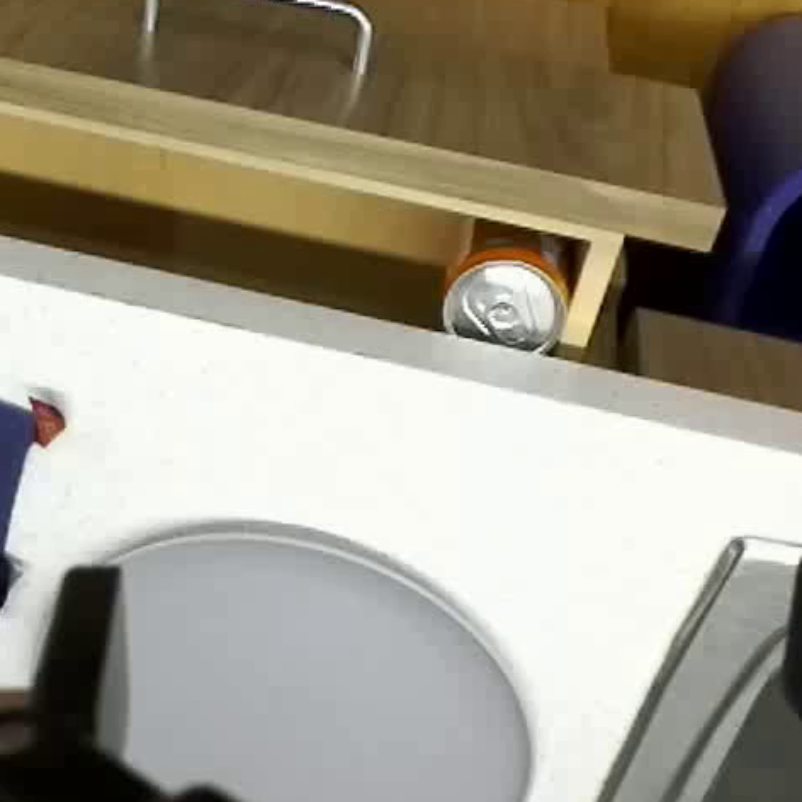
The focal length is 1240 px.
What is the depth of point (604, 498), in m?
0.541
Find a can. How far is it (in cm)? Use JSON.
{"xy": [505, 301], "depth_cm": 55.5}
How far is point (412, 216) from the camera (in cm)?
65.1
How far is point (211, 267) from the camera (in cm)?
69.2
